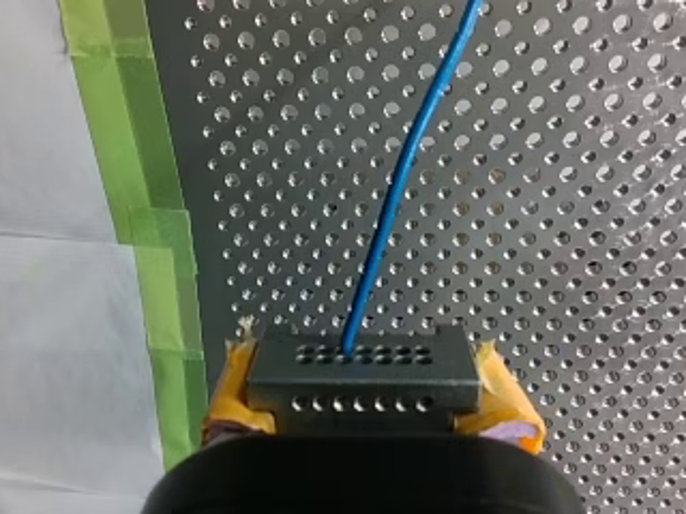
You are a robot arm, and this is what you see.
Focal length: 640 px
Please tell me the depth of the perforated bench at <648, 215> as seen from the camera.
The depth is 37.5 cm.
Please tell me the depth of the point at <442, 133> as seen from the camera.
The depth is 37.1 cm.
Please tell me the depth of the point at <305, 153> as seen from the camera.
The depth is 38.6 cm.
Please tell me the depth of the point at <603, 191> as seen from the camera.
The depth is 37.2 cm.
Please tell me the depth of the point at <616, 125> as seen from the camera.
The depth is 35.6 cm.
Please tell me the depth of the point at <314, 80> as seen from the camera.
The depth is 36.8 cm.
